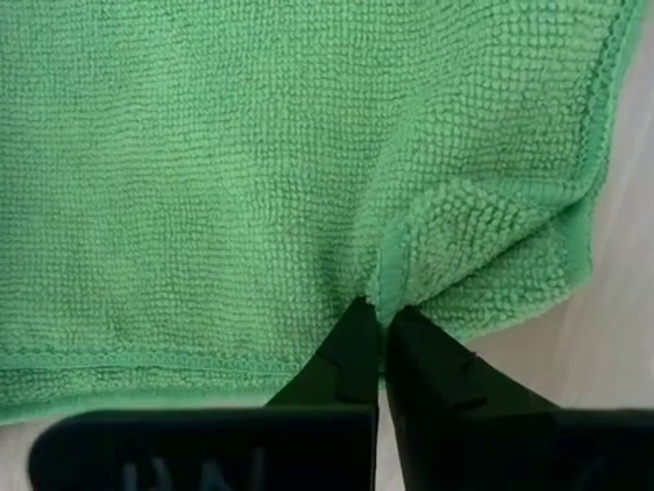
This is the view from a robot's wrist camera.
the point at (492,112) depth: 4.0 in
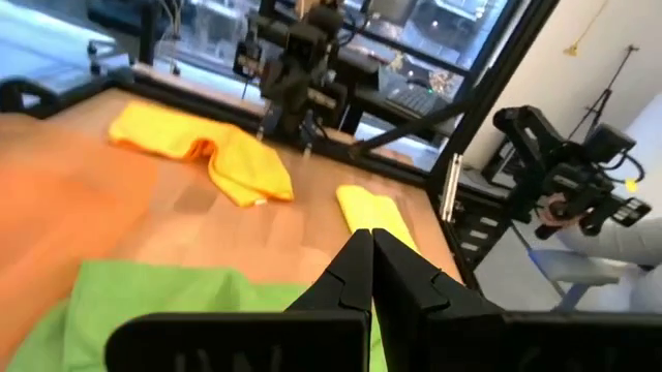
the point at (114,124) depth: 21.1 in
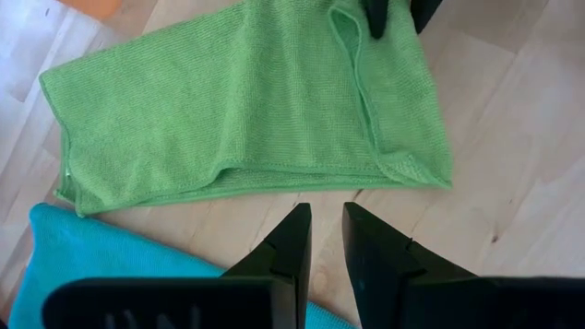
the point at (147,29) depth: 10.9 in
